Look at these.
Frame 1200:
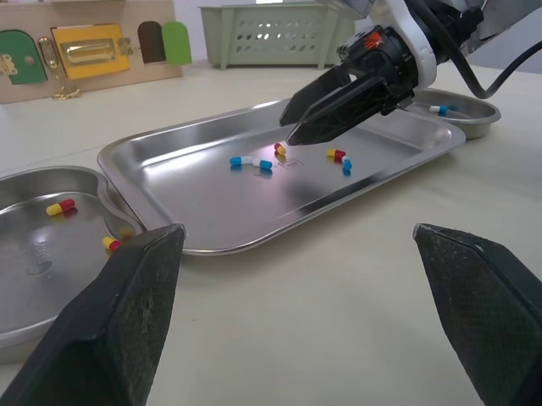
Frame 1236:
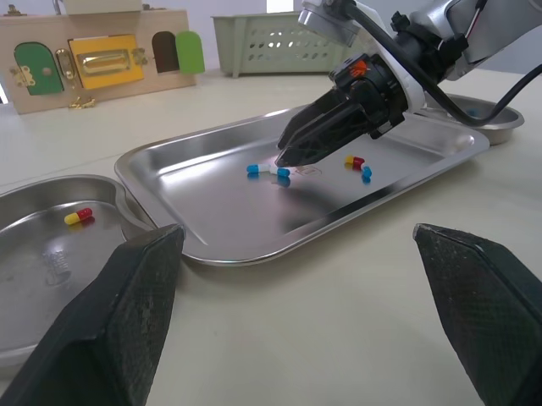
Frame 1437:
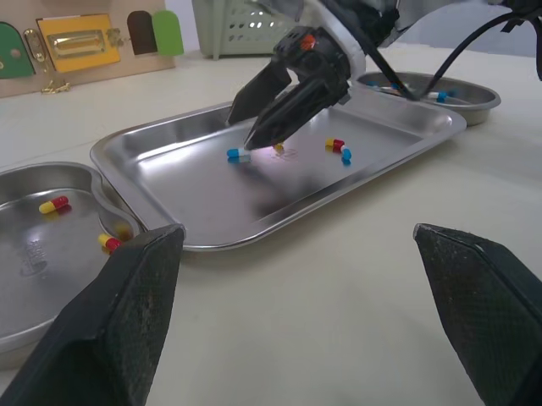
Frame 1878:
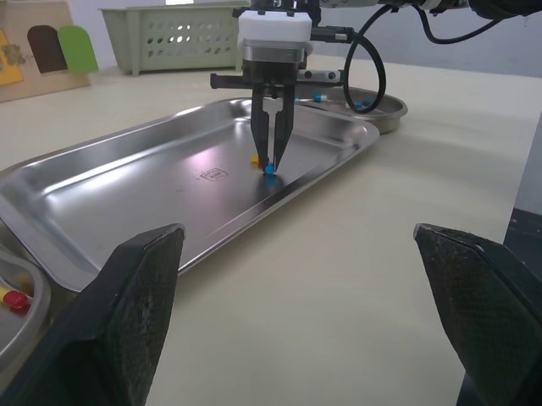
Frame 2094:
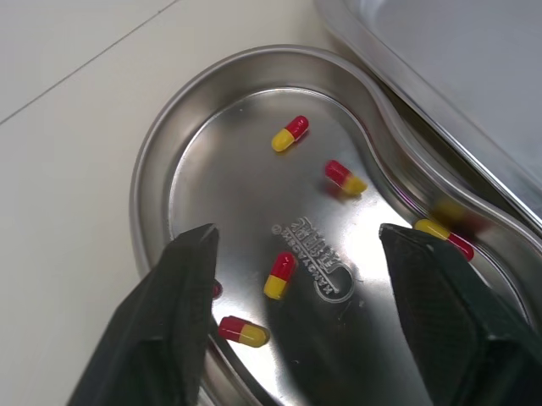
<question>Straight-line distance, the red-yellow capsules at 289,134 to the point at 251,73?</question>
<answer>about 35 mm</answer>
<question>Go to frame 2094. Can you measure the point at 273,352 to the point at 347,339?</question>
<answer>about 29 mm</answer>
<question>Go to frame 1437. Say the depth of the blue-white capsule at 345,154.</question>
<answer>about 289 mm</answer>
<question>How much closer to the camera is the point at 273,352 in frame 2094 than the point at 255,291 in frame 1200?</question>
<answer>45 mm</answer>
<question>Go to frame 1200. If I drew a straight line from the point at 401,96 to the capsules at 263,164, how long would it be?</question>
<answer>about 126 mm</answer>
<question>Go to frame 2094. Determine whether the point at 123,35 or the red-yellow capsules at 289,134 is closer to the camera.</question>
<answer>the red-yellow capsules at 289,134</answer>
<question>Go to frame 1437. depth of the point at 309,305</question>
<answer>about 161 mm</answer>
